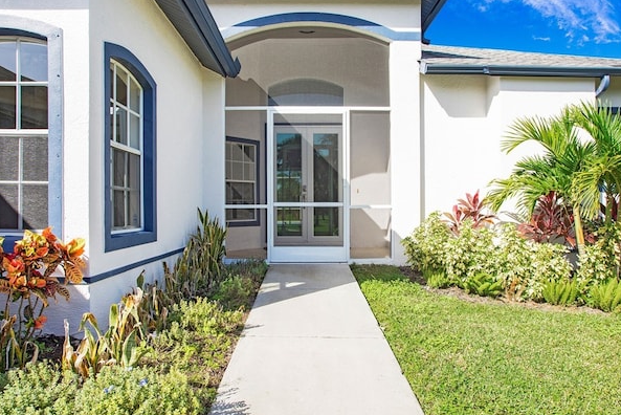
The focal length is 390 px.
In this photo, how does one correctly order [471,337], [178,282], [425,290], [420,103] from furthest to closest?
[420,103] > [425,290] > [178,282] > [471,337]

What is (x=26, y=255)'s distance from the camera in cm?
315

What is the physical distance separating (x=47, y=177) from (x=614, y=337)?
20.6ft

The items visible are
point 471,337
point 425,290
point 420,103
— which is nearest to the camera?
point 471,337

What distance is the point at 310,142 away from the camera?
8342 mm

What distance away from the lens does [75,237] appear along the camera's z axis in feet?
12.3

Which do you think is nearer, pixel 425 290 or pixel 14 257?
pixel 14 257

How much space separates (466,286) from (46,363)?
541 cm

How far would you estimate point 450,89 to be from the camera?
25.6 ft

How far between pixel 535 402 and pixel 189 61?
673cm

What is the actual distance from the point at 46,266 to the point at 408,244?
18.4ft

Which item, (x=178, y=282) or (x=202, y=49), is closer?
(x=178, y=282)

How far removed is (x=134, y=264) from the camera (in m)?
4.66

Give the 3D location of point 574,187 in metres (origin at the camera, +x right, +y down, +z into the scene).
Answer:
(3.71, -0.29, 5.47)

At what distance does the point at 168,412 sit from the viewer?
2.45 m

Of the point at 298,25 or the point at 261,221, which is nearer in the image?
the point at 298,25

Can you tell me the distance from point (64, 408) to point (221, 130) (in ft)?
20.0

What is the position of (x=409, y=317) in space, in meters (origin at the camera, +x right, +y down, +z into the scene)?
(1.22, 1.35, 4.80)

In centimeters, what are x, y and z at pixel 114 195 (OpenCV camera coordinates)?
(-232, -14, 468)

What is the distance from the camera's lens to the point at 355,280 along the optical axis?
6.63 m

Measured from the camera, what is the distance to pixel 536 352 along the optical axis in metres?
3.84

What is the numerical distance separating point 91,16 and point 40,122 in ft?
3.81

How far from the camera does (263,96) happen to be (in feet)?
29.1
